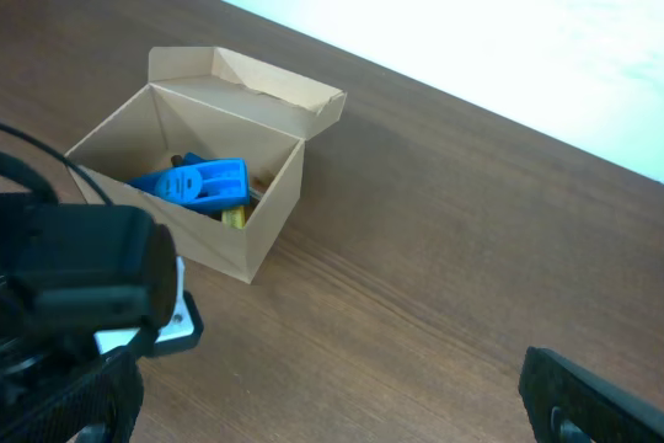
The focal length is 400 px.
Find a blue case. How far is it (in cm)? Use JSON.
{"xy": [205, 185], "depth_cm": 43.7}
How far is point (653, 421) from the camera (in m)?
0.061
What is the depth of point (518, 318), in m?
0.444
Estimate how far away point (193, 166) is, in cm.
44.6
